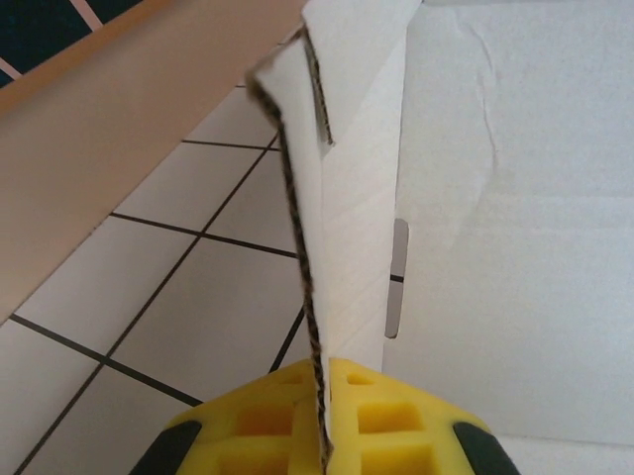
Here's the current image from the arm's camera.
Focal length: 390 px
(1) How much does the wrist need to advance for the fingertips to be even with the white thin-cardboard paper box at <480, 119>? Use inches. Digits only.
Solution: 4.0
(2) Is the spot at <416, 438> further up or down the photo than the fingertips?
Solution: down
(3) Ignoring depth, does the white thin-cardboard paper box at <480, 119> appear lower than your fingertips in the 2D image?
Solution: no
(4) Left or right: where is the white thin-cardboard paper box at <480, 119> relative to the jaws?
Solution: right
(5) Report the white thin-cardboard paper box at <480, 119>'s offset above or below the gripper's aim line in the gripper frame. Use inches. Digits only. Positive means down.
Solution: -1.8
